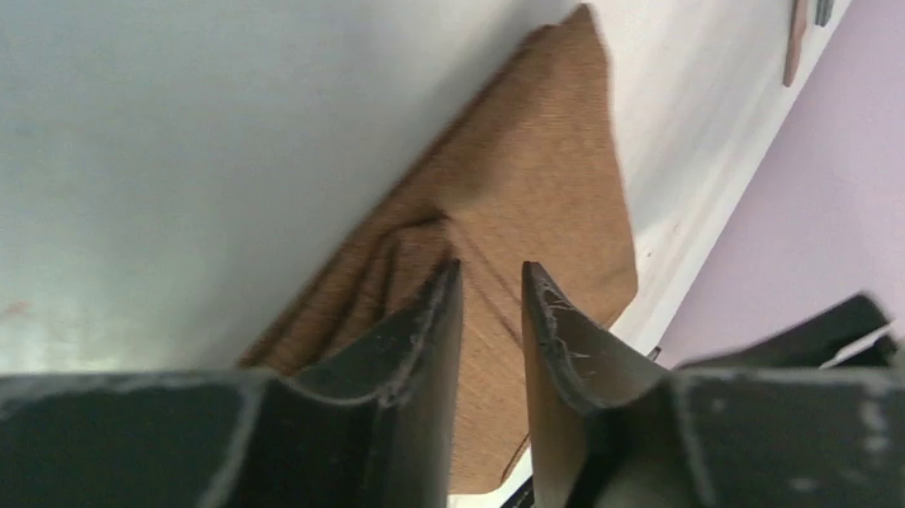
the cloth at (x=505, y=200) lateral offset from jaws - 5 mm right
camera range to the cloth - 165 mm
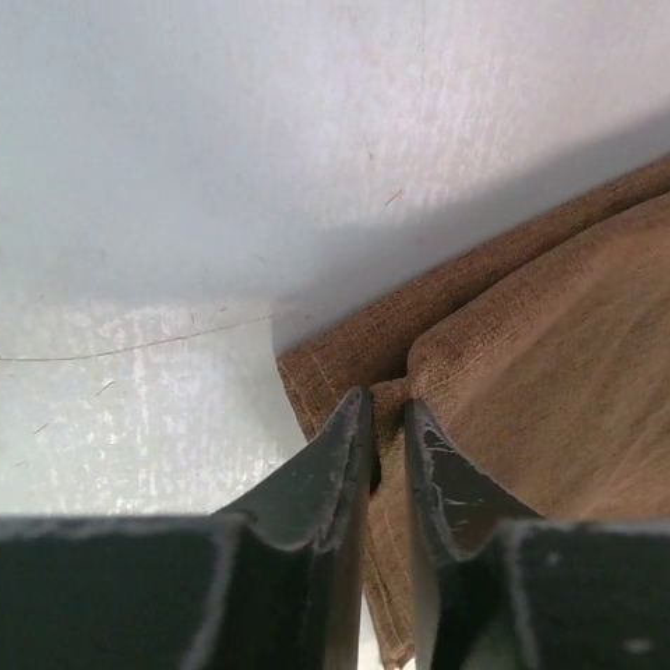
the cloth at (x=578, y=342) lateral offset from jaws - 67 mm right
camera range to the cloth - 212 mm
